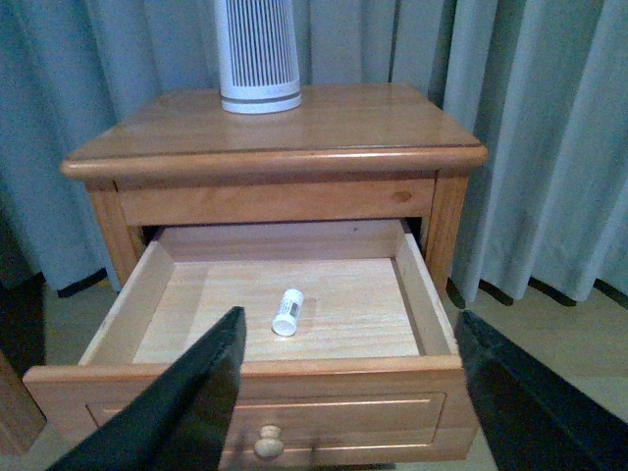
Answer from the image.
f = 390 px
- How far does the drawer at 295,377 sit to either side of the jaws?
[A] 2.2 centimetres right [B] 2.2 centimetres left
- [B] 2.2 centimetres left
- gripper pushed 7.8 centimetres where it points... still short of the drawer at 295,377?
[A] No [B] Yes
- [B] Yes
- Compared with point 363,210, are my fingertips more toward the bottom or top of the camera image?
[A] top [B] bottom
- [B] bottom
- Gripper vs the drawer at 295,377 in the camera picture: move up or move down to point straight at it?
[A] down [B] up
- [A] down
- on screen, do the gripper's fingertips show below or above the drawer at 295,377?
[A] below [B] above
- [B] above
